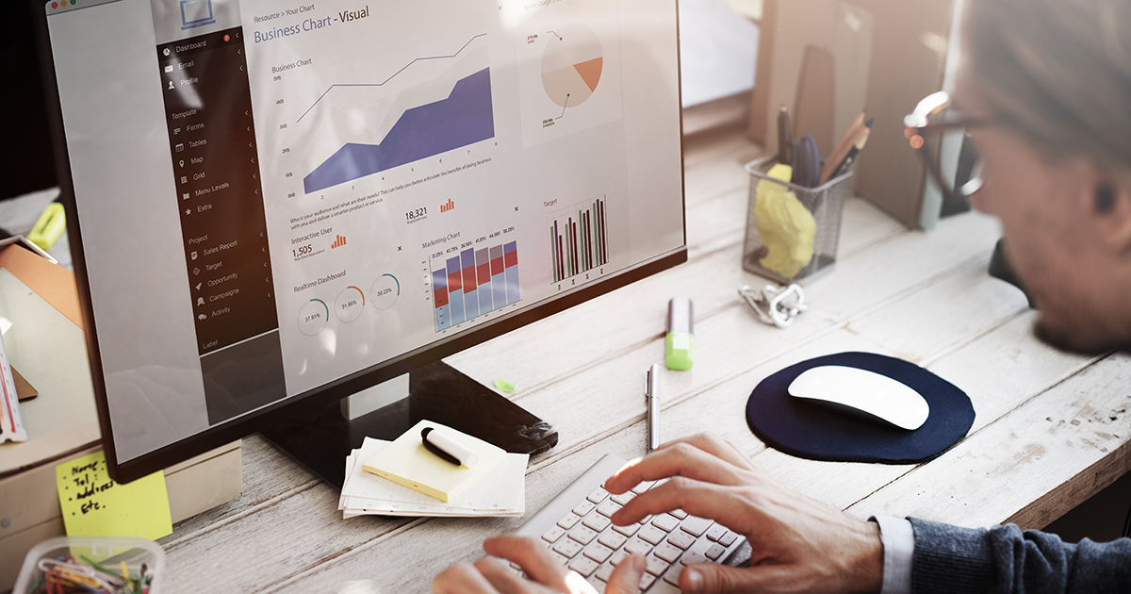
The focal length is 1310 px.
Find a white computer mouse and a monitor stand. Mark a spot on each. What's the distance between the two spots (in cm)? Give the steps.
White computer mouse: at (863, 394), depth ≈ 95.8 cm
Monitor stand: at (405, 413), depth ≈ 94.4 cm
Offset in the image plane ≈ 33.5 cm
Depth offset = 95.8 - 94.4 = 1.4 cm
Straight-line distance = sqrt(offset in the image plane^2 + depth offset^2) = sqrt(33.5^2 + 1.4^2) = 33.5 cm
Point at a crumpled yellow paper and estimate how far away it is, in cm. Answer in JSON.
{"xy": [782, 225], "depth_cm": 112.9}
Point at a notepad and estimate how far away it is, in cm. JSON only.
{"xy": [419, 503], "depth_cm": 85.5}
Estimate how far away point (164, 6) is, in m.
0.735
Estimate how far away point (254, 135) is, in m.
0.778
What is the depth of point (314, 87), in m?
0.791
